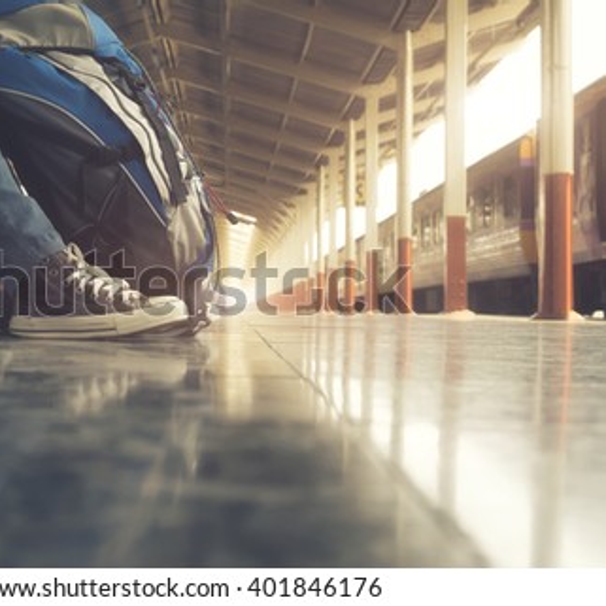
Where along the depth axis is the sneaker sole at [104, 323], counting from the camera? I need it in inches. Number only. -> 70.4
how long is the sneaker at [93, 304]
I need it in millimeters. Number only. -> 263
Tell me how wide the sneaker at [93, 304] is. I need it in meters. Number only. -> 0.109
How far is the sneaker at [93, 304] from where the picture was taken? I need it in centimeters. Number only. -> 180.0
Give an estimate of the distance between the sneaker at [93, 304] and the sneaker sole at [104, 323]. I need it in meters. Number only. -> 0.037
